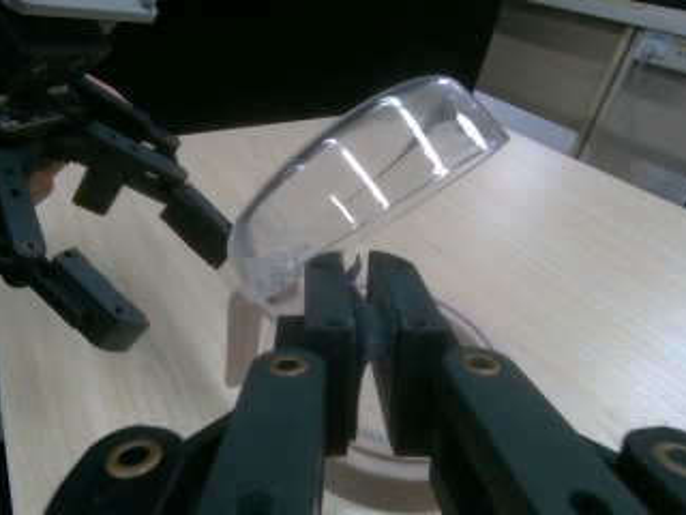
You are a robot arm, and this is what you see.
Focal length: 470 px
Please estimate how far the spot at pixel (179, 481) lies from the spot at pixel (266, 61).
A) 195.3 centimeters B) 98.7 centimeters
B)
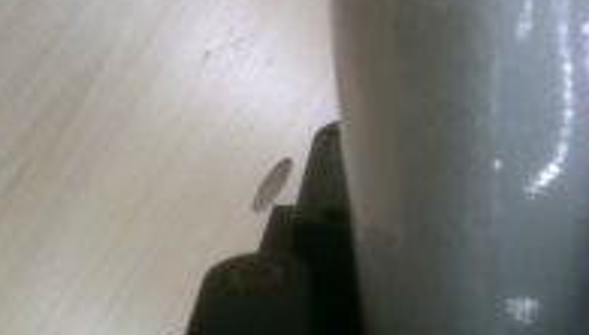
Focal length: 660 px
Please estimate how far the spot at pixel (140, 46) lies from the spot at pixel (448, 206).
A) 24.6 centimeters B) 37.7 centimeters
A)
